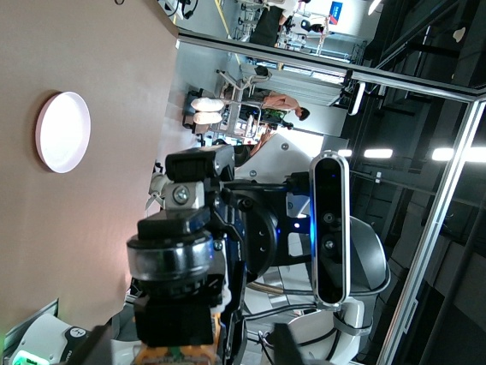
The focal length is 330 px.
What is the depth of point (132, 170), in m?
1.13
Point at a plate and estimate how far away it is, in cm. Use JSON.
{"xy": [62, 130], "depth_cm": 71.0}
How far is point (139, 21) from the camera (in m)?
0.92
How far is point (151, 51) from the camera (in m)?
1.04
